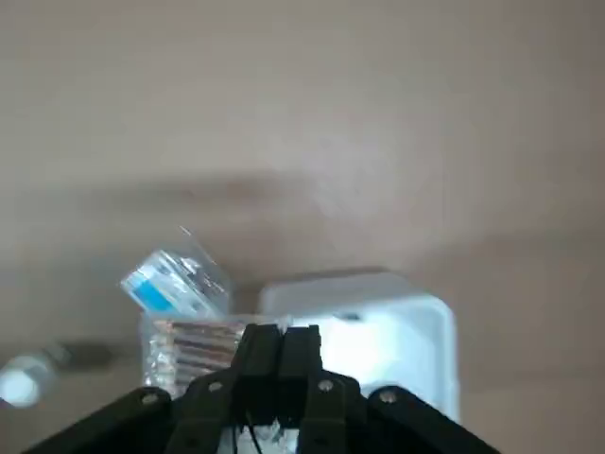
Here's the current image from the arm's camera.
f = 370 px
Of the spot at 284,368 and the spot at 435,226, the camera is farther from the spot at 435,226.
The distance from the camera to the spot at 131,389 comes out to 0.373 metres.
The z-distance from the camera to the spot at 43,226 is 0.349 metres.
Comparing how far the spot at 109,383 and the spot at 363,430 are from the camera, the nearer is the spot at 363,430.
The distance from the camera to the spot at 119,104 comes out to 0.346 metres.
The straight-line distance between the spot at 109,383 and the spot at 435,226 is 0.375 metres.
